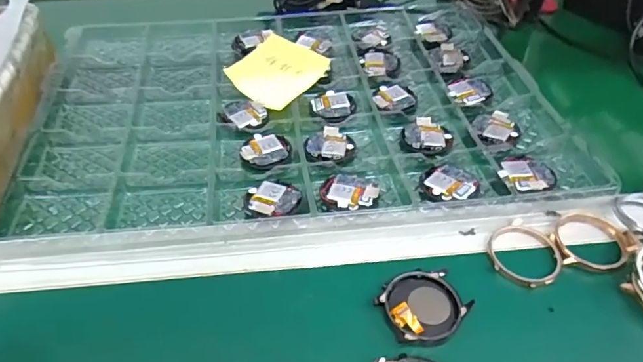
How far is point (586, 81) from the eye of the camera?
61.8 cm

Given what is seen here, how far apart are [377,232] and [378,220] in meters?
0.011

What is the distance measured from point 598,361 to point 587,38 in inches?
18.01

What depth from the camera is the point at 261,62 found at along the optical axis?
18.16 inches

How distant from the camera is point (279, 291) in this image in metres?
0.301

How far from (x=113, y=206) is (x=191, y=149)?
3.39 inches

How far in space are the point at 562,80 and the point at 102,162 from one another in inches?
22.70

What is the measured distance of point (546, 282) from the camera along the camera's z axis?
308mm

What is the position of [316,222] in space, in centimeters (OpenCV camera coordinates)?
(-0.3, 2.9, 33.7)

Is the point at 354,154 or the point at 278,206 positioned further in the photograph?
the point at 354,154

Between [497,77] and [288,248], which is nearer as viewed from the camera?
[288,248]

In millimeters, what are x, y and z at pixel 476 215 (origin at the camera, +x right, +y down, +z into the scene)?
(110, 25, 345)

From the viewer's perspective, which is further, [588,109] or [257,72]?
[588,109]

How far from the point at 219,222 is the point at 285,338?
9.6 centimetres

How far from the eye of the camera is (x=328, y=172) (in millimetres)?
379

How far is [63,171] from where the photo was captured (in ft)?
1.213

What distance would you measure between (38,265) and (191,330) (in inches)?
4.63

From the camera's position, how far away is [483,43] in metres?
0.513

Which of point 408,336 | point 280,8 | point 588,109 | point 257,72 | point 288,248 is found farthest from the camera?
point 588,109

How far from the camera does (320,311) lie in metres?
0.291

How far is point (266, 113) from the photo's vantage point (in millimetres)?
430

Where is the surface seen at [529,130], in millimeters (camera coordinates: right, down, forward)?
(180, -44, 422)

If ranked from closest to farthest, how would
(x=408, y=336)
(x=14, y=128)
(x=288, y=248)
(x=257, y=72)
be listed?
(x=408, y=336)
(x=288, y=248)
(x=14, y=128)
(x=257, y=72)
